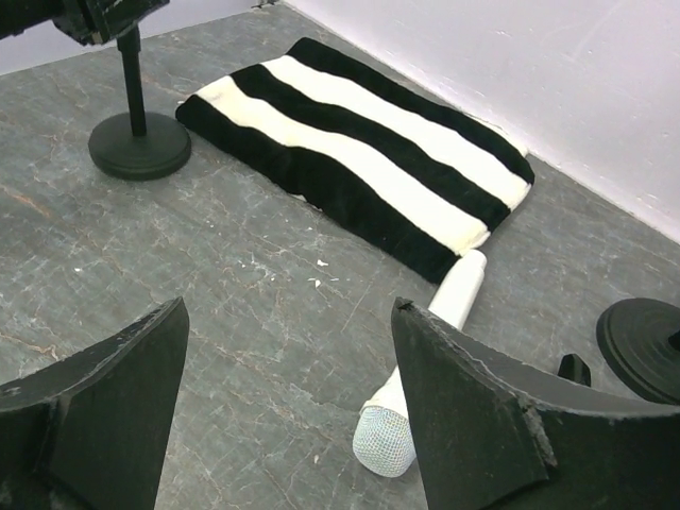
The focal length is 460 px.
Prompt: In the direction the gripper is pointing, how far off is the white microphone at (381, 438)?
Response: 0.6 in.

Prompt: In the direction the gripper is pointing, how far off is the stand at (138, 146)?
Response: 13.2 in.

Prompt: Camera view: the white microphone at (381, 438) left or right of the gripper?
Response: Right.

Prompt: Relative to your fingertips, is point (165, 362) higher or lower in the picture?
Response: Lower.

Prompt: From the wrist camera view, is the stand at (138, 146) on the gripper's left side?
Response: Yep.

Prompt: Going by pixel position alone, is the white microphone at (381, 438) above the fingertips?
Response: Nope.

